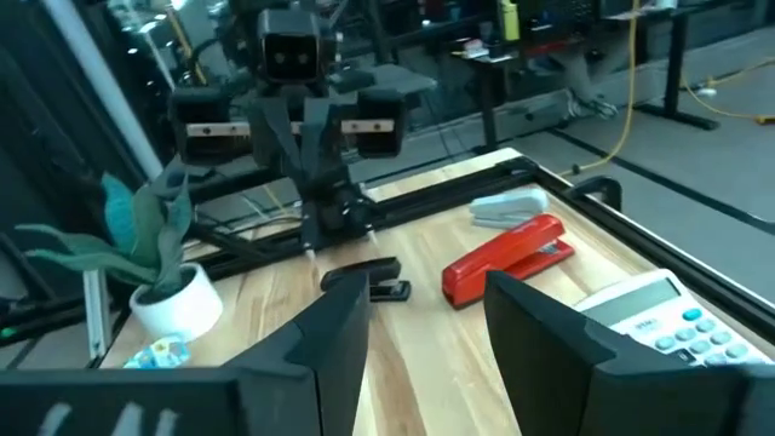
**Question:** State whether the calculator appears left or right of the gripper.
**Answer:** right

**Question:** What vertical correction in the tool frame aligns the tool tip with the calculator?
**Answer:** down: 6.1 inches

**Question:** Say whether the arm needs to shift left or right to align with the red stapler.
**Answer:** right

